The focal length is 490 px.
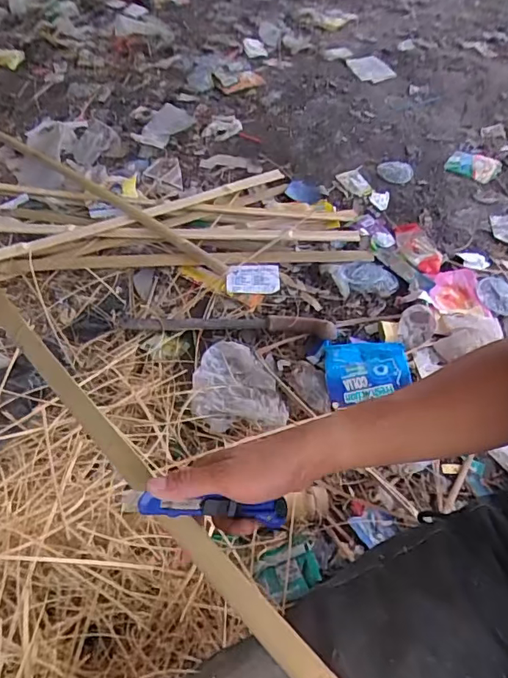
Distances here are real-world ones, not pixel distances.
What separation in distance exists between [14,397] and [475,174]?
1.14 meters

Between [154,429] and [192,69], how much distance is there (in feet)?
3.99

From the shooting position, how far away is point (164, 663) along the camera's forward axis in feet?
1.80

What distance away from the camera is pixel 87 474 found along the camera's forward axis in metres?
0.63

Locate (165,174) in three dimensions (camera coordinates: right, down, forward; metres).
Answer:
(-0.221, -0.408, 1.213)

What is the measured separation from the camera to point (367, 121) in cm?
132.2

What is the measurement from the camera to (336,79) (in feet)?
4.74

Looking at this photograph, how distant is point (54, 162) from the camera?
1.20 m

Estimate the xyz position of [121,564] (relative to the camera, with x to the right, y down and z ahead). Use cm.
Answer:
(-15.4, 26.1, 56.7)

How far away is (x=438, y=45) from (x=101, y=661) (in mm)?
1928

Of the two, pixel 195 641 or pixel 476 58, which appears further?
pixel 476 58

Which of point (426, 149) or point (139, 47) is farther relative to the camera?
point (139, 47)

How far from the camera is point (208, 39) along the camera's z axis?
1573 mm

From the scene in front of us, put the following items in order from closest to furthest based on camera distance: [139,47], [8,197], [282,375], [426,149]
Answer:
[282,375]
[8,197]
[426,149]
[139,47]

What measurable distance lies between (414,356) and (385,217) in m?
0.39

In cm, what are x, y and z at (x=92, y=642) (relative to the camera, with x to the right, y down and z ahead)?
(-18.0, 33.8, 54.4)

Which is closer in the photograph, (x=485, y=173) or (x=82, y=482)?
(x=82, y=482)

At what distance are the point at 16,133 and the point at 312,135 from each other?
2.565 ft

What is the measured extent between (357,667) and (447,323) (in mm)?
693

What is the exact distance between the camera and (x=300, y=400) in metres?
0.83

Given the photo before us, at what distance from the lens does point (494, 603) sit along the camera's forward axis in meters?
0.38

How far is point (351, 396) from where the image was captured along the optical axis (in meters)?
0.82

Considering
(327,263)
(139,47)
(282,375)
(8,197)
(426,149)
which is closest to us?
(282,375)
